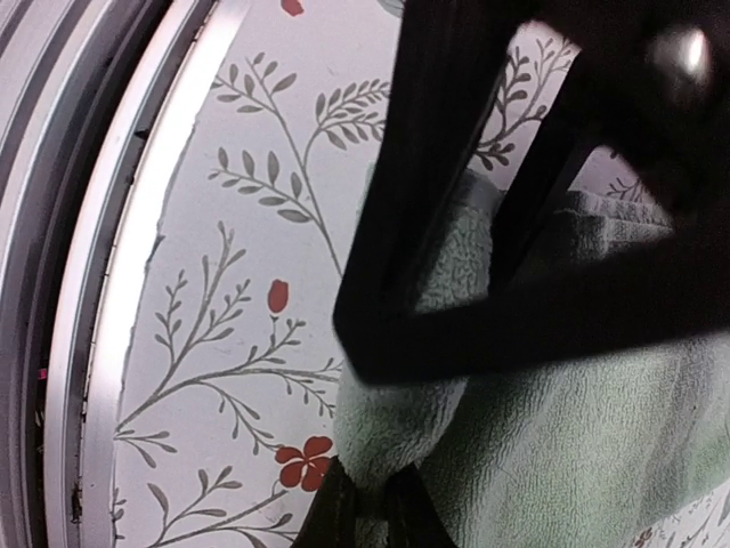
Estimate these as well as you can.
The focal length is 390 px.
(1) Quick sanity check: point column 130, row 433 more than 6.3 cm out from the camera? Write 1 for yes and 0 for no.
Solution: 1
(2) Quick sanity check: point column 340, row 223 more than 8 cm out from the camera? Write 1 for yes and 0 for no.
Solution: 1
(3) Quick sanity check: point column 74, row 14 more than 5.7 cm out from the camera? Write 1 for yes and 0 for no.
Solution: 1
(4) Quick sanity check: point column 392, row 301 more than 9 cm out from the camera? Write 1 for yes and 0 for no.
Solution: 0
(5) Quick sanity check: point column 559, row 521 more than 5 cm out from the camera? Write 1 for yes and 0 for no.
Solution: 1
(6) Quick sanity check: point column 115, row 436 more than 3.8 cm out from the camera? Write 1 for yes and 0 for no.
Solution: 1
